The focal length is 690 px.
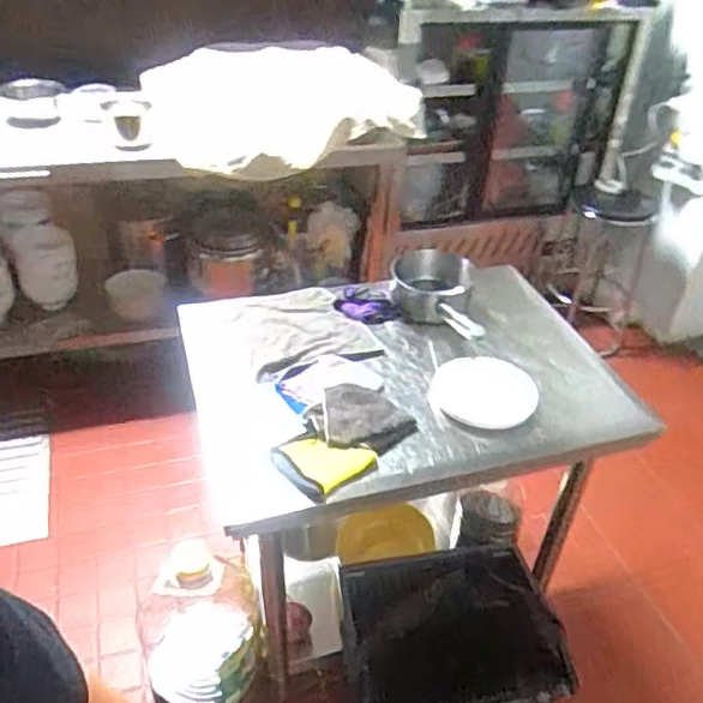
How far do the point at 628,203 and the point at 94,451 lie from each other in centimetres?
166.0

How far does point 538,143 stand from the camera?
7.132ft

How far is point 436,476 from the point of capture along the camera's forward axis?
3.326ft

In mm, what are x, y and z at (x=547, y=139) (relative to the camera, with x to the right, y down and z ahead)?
(618, -667, 2163)

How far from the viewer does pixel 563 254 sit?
7.171 feet

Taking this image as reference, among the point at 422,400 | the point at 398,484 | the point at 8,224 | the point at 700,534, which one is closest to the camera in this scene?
the point at 398,484

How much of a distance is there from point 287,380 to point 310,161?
878mm

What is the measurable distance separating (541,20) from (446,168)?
0.47 m

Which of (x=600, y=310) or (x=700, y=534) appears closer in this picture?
(x=700, y=534)

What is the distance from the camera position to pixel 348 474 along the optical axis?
101.6 centimetres

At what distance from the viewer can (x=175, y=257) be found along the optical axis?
6.625 ft

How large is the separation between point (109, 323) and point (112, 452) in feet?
1.29

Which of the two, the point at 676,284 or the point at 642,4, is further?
the point at 676,284

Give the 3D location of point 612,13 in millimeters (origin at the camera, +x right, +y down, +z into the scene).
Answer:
(696, -901, 1832)

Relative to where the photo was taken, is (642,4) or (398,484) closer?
(398,484)

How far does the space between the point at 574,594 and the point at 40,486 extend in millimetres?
1318

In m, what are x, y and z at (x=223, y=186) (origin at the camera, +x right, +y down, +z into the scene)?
(-0.376, -0.486, 2.023)

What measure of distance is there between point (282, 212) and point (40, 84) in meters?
0.72

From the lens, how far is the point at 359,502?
100.3 cm

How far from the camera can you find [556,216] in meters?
2.12

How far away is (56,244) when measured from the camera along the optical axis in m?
1.94

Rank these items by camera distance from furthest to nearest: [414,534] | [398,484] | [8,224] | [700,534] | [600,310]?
[600,310] → [8,224] → [700,534] → [414,534] → [398,484]

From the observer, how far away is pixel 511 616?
113.4 cm
